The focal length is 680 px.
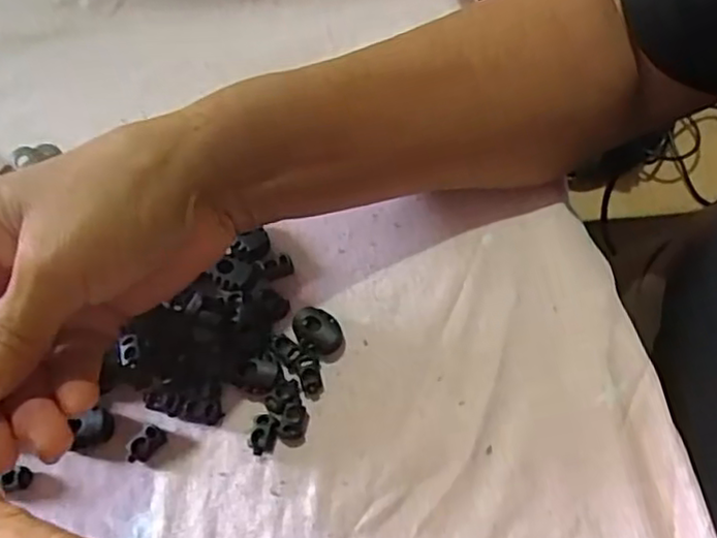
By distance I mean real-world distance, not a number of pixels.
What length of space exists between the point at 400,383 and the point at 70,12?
29.1 cm

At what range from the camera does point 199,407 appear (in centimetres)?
29.4

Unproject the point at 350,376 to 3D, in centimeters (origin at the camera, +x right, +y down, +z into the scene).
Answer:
(-0.3, 4.6, 29.9)

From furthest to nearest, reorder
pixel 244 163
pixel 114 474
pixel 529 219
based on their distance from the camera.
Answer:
pixel 529 219 → pixel 114 474 → pixel 244 163

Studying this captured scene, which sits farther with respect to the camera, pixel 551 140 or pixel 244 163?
pixel 551 140

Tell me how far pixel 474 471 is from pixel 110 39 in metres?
0.305

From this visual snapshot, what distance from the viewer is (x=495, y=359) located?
0.292 m

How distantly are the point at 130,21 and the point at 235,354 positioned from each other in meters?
0.215

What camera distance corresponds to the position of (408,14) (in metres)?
0.392

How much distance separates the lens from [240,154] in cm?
25.7

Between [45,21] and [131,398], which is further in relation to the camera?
[45,21]

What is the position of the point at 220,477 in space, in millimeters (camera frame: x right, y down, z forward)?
(-54, 83, 286)

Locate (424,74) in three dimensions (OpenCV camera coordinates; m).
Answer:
(0.028, -0.081, 0.277)

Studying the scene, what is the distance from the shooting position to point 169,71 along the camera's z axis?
383 millimetres

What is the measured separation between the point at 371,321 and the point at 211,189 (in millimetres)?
95

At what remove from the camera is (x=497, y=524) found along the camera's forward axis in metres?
0.266

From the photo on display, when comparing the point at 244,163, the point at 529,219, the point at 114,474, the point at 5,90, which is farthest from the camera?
the point at 5,90

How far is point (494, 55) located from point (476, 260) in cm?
9.4

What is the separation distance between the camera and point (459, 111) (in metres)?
0.282

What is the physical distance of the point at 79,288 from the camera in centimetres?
23.6

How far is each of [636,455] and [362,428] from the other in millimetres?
112

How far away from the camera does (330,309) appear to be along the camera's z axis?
312 mm
